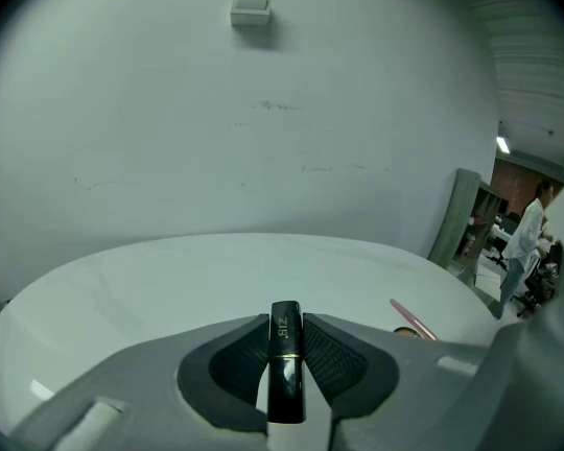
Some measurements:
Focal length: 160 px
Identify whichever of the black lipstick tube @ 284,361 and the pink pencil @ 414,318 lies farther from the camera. It's the pink pencil.
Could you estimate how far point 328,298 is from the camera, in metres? Its depth is about 0.226m.
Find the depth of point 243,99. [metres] That's 0.314m.
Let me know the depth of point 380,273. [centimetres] Roughly 27.3cm from the viewpoint.
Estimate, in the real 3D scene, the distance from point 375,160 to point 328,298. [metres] The distance is about 0.449m.
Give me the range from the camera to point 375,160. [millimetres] It's roughly 440mm from the lens.
